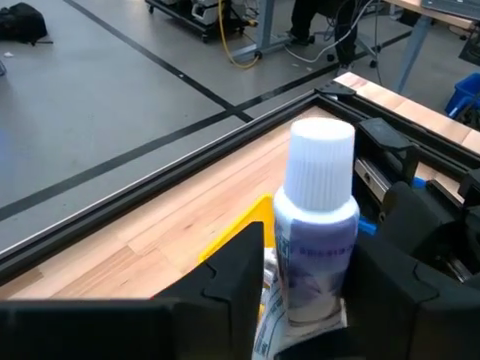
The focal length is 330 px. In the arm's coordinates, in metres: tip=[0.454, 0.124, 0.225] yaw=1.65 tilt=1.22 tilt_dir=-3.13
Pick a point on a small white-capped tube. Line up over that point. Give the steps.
Small white-capped tube: at (315, 235)
Where the gripper would land: (302, 239)
Gap right in the image ~ -0.003 m
Gap up in the image ~ -0.019 m
Image right, in the arm's axes = (cos(yaw), sin(yaw)) = (cos(1.65), sin(1.65)) = (-0.079, 0.997)
Image up, in the arm's axes = (-sin(yaw), cos(yaw)) = (-0.997, -0.079)
Move = gap right * image right + gap up * image up = -0.003 * (-0.079, 0.997) + (-0.019) * (-0.997, -0.079) = (0.019, -0.001) m
New position = tip + move = (0.454, 0.124) + (0.019, -0.001) = (0.473, 0.123) m
Distance to move = sqrt(0.019**2 + (-0.001)**2) = 0.019 m
Lined up before the move (within 0.02 m)? 0.019 < 0.02, so yes
